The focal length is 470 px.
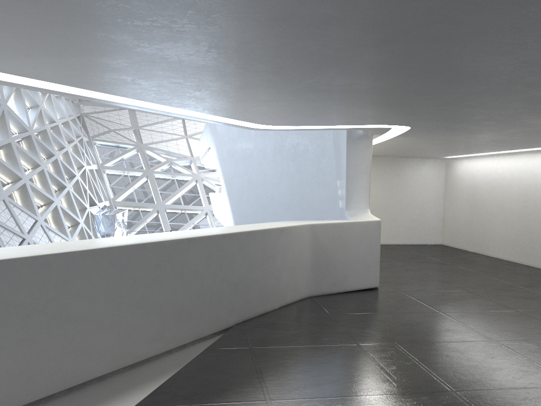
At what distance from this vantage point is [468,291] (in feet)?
38.1

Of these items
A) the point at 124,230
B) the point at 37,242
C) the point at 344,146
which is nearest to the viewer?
the point at 344,146

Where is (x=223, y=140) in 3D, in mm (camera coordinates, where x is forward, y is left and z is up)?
(22577, 2279, 3017)

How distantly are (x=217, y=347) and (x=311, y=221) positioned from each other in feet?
15.3

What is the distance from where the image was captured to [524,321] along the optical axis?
9.07m

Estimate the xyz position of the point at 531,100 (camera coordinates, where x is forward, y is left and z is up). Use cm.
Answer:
(707, -394, 154)

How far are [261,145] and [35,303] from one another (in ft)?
49.7

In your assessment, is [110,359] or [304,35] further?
[110,359]

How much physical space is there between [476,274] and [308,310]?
23.2 feet

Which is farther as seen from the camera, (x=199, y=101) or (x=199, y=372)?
(x=199, y=101)

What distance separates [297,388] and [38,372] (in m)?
3.06

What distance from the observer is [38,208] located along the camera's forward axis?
29.8 m

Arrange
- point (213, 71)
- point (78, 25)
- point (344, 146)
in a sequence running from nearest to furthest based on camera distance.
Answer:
point (78, 25) < point (213, 71) < point (344, 146)

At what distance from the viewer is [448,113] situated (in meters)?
8.48

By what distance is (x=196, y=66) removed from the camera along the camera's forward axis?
17.0ft

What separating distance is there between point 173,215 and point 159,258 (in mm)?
43253

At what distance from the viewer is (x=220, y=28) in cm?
402

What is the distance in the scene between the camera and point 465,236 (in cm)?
1940

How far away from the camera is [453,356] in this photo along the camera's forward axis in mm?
7114

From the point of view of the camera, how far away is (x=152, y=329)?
682 cm

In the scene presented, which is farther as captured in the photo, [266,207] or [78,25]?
[266,207]

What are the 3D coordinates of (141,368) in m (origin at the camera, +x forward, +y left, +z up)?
(6.60, 1.81, -2.33)

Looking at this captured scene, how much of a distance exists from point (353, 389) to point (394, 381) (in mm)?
652
